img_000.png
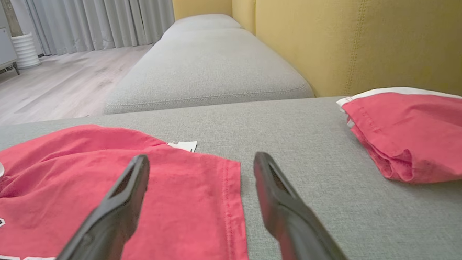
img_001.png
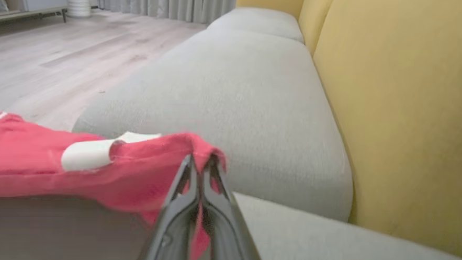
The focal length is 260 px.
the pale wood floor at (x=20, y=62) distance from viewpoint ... 1485 mm
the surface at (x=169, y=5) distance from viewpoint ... 3323 mm
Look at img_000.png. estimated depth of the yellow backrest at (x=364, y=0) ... 533 mm
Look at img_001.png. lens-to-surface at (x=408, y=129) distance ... 406 mm
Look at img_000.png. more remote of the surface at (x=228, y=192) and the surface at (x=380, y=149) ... The surface at (x=380, y=149)
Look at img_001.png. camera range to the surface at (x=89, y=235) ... 218 mm
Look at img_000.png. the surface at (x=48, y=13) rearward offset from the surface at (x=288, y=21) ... 2240 mm
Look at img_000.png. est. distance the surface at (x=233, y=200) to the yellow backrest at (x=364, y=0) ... 503 mm
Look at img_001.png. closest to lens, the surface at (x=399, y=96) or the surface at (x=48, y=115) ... The surface at (x=399, y=96)
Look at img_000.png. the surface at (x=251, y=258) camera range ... 188 mm
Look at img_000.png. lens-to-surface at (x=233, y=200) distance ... 228 mm
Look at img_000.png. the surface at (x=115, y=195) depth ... 82 mm
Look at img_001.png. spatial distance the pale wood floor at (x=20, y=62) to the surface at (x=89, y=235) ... 1826 mm
